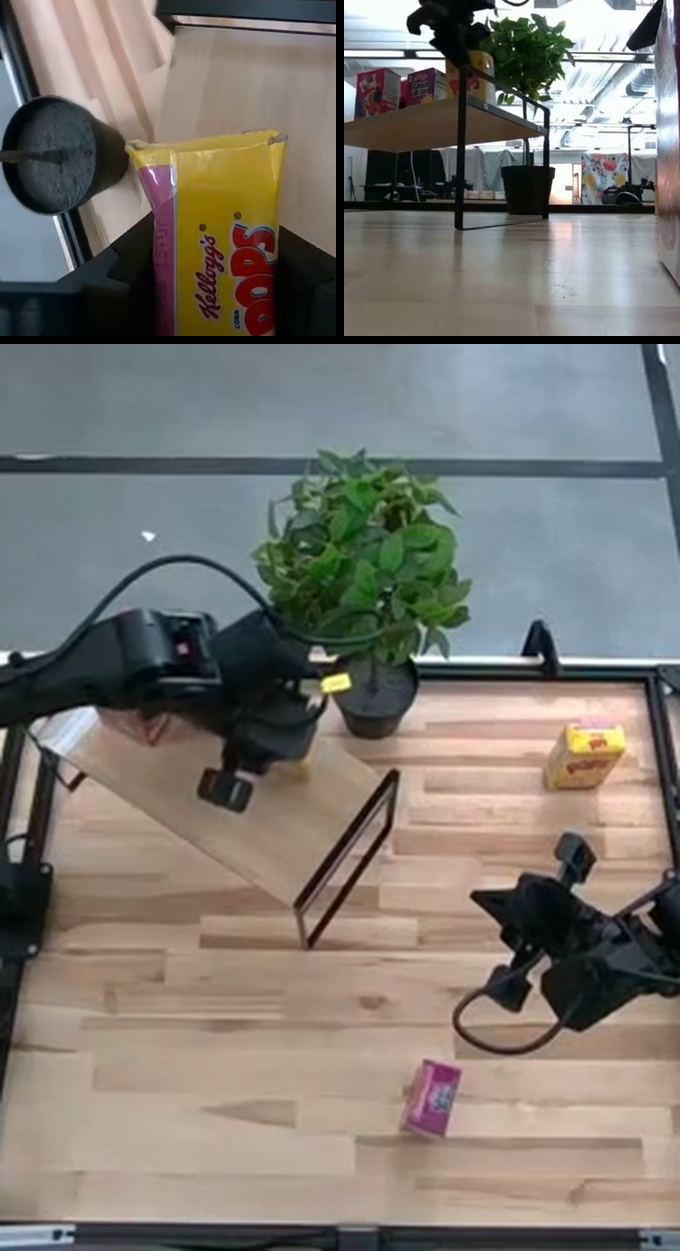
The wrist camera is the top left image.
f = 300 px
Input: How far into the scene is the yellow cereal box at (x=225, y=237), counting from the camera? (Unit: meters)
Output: It's 0.070 meters away.
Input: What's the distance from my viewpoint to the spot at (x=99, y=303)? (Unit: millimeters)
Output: Looks like 40 millimeters.
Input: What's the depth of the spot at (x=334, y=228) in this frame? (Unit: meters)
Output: 0.165 meters.
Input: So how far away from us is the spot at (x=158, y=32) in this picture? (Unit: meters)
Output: 0.358 meters.
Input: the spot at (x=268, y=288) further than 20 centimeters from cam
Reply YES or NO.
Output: NO.
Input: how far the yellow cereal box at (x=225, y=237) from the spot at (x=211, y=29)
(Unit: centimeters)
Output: Looks like 15.6 centimeters.
